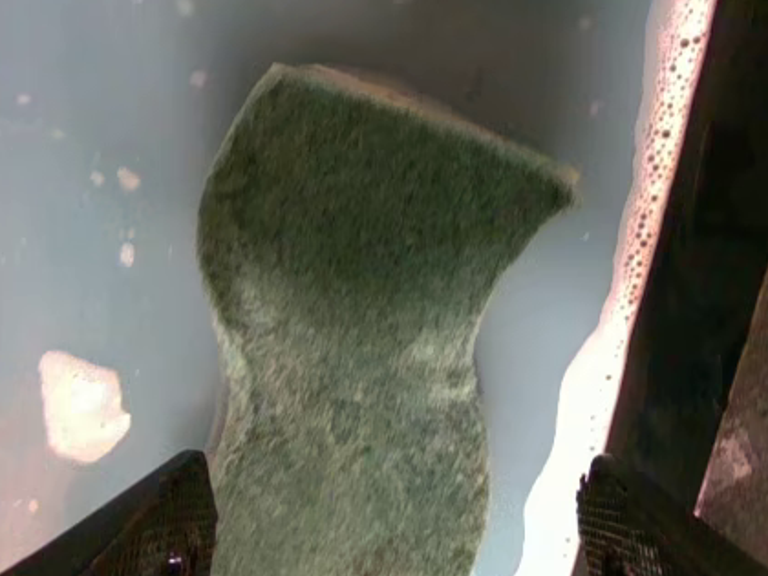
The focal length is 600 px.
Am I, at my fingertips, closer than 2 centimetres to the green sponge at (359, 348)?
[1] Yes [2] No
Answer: [2] No
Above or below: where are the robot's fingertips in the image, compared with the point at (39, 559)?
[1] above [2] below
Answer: [1] above
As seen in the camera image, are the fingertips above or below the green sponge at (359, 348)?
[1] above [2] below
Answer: [2] below
